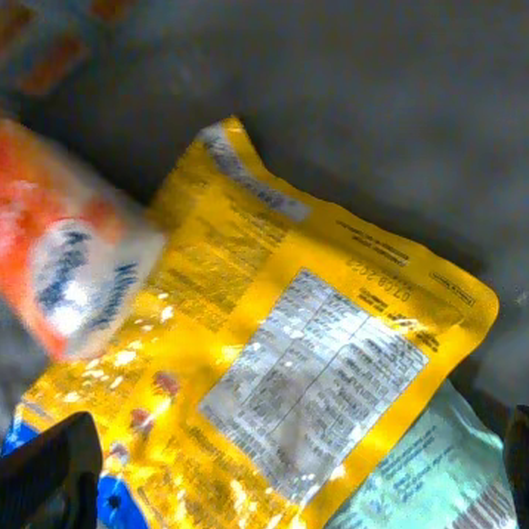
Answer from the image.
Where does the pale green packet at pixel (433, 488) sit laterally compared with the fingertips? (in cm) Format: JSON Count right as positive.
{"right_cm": 4.3}
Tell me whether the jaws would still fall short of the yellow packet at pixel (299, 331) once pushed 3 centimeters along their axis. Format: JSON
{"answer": true}
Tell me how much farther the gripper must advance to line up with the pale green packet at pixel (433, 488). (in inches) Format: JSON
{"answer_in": 1.5}
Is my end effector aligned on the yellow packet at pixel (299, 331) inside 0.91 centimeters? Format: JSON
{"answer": false}
